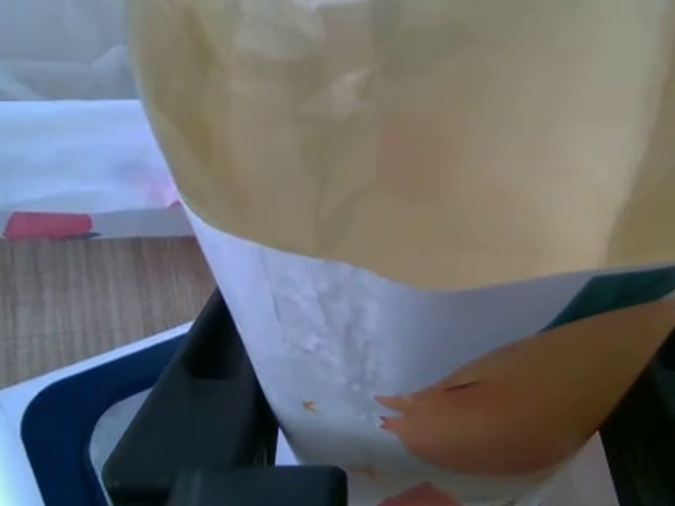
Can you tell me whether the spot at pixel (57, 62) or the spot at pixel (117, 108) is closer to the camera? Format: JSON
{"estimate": "spot at pixel (117, 108)"}
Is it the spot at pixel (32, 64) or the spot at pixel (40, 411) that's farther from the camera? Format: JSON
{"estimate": "spot at pixel (32, 64)"}
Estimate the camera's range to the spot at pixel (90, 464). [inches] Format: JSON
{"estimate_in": 5.0}
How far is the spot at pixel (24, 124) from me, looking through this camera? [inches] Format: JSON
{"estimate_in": 5.4}
